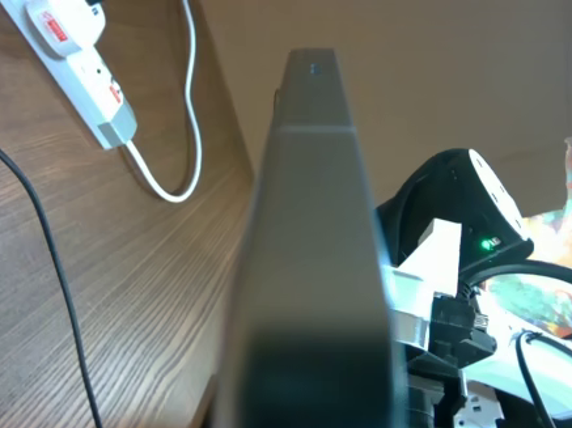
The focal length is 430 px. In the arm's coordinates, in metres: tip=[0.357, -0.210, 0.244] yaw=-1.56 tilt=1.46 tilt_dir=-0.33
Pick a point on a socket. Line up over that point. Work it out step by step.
Socket: pixel (79, 56)
Going straight down, the gripper lands: left of the image
Gap right in the image ≈ 0.012 m
Gap up in the image ≈ 0.354 m
Image right, in the arm's axes = (cos(yaw), sin(yaw)) = (cos(-1.56), sin(-1.56)) = (0.011, -1.000)
Image up, in the arm's axes = (-sin(yaw), cos(yaw)) = (1.000, 0.011)
Move = gap right * image right + gap up * image up = 0.012 * (0.011, -1.000) + 0.354 * (1.000, 0.011) = (0.354, -0.008) m
New position = tip + move = (0.357, -0.210) + (0.354, -0.008) = (0.711, -0.218) m
Length of the move = sqrt(0.354^2 + (-0.008)^2) = 0.354 m
Already lined up (within 0.02 m)? 0.354 >= 0.02, so no
